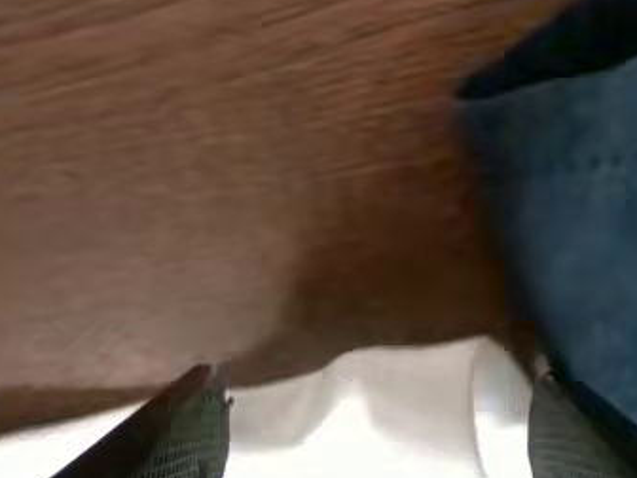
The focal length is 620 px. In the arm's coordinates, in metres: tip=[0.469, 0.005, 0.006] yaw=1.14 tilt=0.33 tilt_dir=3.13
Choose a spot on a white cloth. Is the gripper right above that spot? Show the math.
White cloth: pixel (385, 435)
Going straight down, the gripper lands at: (387, 362)
Error right in the picture ≈ 0.000 m
Error up in the picture ≈ -0.014 m
Picture right, in the arm's axes = (cos(yaw), sin(yaw)) = (cos(1.14), sin(1.14)) = (0.418, 0.909)
Picture up, in the arm's axes = (-sin(yaw), cos(yaw)) = (-0.909, 0.418)
Move = error right × picture right + error up × picture up = 0.000 × (0.418, 0.909) + (-0.014) × (-0.909, 0.418) = (0.013, -0.006) m
Goal = tip + move = (0.469, 0.005) + (0.013, -0.006) = (0.482, -0.001) m
Length of the move = √(0.013² + (-0.006)²) = 0.014 m
Lined up (within 0.02 m)? 0.014 < 0.02, so yes
